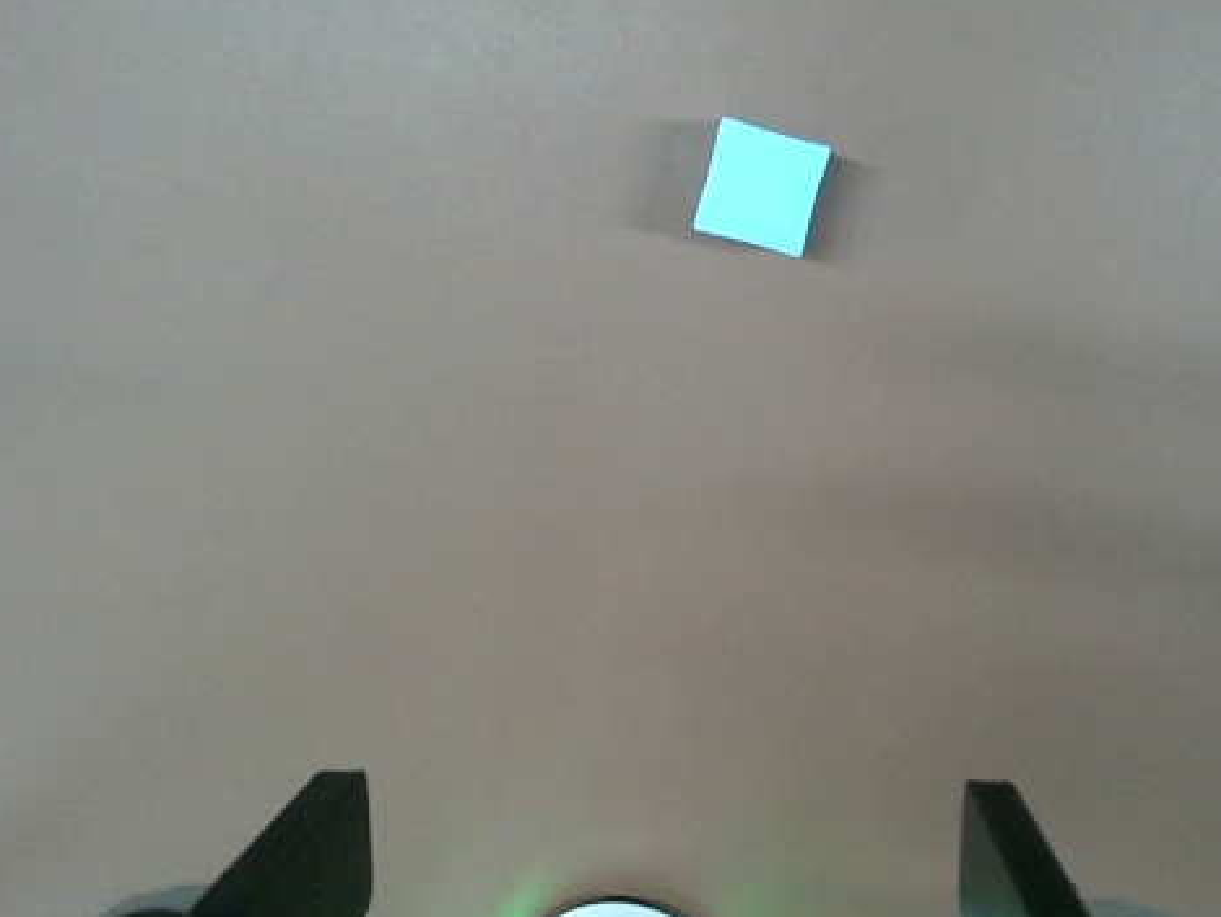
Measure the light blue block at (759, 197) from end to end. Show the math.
Actual span: about 5.8 cm
Edges: (747, 244), (776, 133)
Span in the image = sqrt((776 - 747)^2 + (244 - 133)^2) = 115 px
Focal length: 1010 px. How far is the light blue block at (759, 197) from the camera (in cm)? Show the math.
Distance = focal length * actual span / span in the image = 1010 * 5.8 / 115 = 50.9 cm
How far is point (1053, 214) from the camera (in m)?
0.587
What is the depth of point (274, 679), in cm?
68.5
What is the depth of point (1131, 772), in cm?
68.5
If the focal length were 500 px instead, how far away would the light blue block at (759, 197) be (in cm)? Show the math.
Distance = focal length * actual span / span in the image = 500 * 5.8 / 115 = 25.2 cm
